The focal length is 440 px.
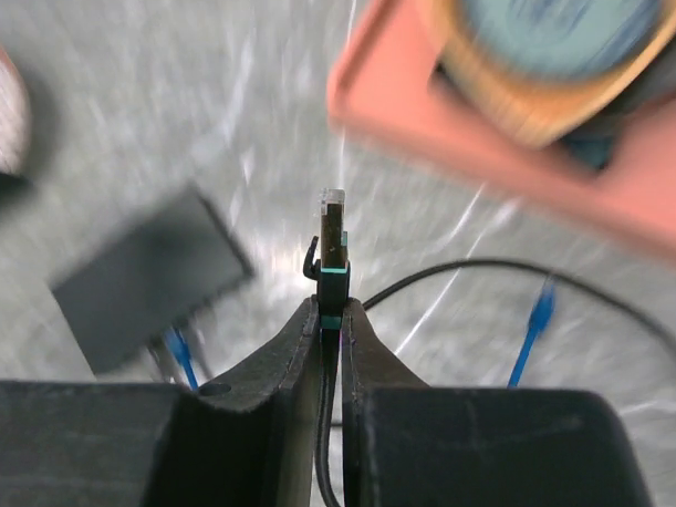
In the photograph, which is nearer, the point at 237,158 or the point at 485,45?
the point at 485,45

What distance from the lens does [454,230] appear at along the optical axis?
366mm

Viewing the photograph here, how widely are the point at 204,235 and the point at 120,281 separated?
0.281 ft

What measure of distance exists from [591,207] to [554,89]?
0.092m

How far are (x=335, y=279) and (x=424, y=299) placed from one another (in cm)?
24.1

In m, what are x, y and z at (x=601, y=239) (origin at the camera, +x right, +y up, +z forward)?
(0.214, 0.011, 0.346)

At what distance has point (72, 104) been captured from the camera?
0.450 m

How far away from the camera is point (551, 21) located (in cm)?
32.1

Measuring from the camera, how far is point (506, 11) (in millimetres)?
324

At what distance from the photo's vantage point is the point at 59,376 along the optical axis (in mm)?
404

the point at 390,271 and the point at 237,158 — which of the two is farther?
the point at 237,158

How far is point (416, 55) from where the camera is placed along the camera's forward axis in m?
0.381

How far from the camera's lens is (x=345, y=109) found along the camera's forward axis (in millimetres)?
363

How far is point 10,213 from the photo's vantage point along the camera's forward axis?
441 millimetres

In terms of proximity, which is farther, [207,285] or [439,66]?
[207,285]

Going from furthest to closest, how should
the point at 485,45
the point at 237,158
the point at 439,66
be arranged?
the point at 237,158 → the point at 439,66 → the point at 485,45

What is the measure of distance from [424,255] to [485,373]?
10.7 cm

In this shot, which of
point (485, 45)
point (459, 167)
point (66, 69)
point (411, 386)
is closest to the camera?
point (411, 386)

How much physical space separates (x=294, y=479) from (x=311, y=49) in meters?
0.418

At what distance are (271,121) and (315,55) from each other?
0.076 metres

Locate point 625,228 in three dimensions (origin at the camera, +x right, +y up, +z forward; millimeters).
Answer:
(219, 19, 324)

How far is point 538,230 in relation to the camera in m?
0.355

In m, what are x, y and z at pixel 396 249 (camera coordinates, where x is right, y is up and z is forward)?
(0.050, 0.003, 0.372)
